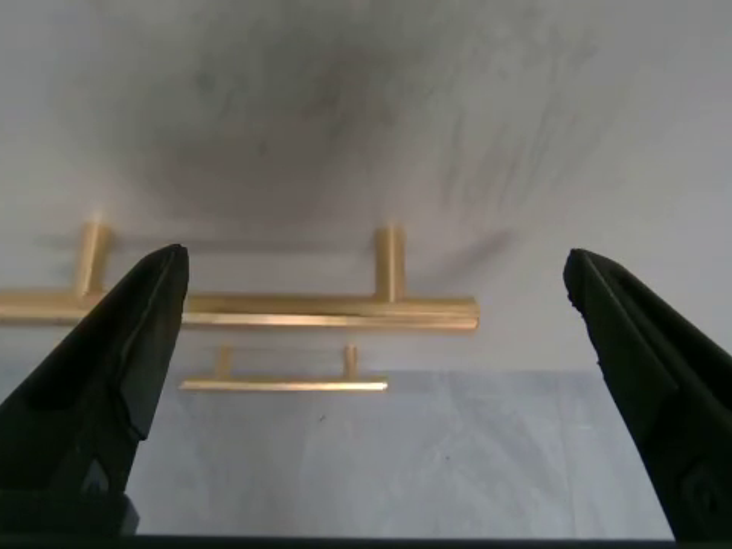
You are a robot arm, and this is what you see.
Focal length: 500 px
<question>Check whether the distance from the camera to pixel (260, 188) exceeds 8cm.</question>
<answer>yes</answer>
<question>What is the depth value of pixel (375, 102), in centimeters?</question>
<answer>Close to 11.7cm.</answer>
<question>what's the real distance pixel (310, 81) to pixel (374, 513)
Report lengths in centimeters.</question>
<answer>Estimated: 49.1cm.</answer>
<question>So how far is pixel (375, 102) from pixel (6, 314), in centimeters?</question>
<answer>I'd say 13.2cm.</answer>
<question>How far away from the viewer does pixel (349, 429) sit, in centimeters?</question>
<answer>I'd say 53.4cm.</answer>
<question>What distance is pixel (310, 81) from the camera at, in centimeters?</question>
<answer>Somewhere near 10.9cm.</answer>
<question>Tell me the distance from the viewpoint to pixel (6, 314). Report lengths in centimeters.</question>
<answer>15.1cm or so.</answer>
